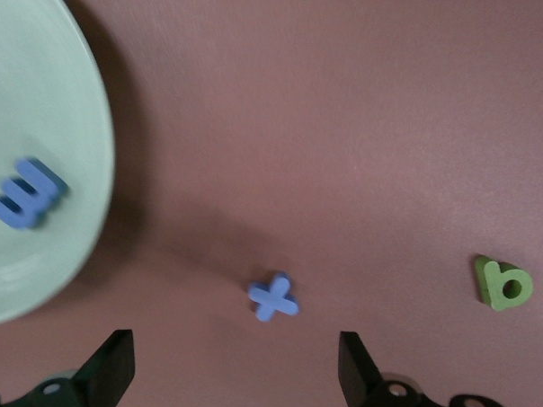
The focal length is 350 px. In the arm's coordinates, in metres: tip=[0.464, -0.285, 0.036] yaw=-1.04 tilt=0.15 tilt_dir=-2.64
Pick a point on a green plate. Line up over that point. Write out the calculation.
Green plate: at (30, 108)
Going straight down, the gripper lands at: (241, 307)
Offset right in the image ≈ -0.103 m
Offset up in the image ≈ 0.114 m
Image right, in the arm's axes = (cos(yaw), sin(yaw)) = (cos(-1.04), sin(-1.04)) = (0.506, -0.862)
Image up, in the arm's axes = (-sin(yaw), cos(yaw)) = (0.862, 0.506)
Move = offset right × image right + offset up × image up = -0.103 × (0.506, -0.862) + 0.114 × (0.862, 0.506) = (0.046, 0.146) m
New position = tip + move = (0.464, -0.285) + (0.046, 0.146) = (0.510, -0.139) m
Length of the move = √(0.046² + 0.146²) = 0.153 m
Lined up before the move (within 0.02 m)? 0.153 ≥ 0.02, so no
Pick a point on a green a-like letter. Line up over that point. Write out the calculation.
Green a-like letter: at (503, 283)
Going straight down, the gripper lands at: (241, 307)
Offset right in the image ≈ 0.148 m
Offset up in the image ≈ 0.017 m
Image right, in the arm's axes = (cos(yaw), sin(yaw)) = (cos(-1.04), sin(-1.04)) = (0.506, -0.862)
Image up, in the arm's axes = (-sin(yaw), cos(yaw)) = (0.862, 0.506)
Move = offset right × image right + offset up × image up = 0.148 × (0.506, -0.862) + 0.017 × (0.862, 0.506) = (0.090, -0.119) m
New position = tip + move = (0.464, -0.285) + (0.090, -0.119) = (0.554, -0.404) m
Length of the move = √(0.090² + (-0.119)²) = 0.149 m
Lined up before the move (within 0.02 m)? 0.149 ≥ 0.02, so no
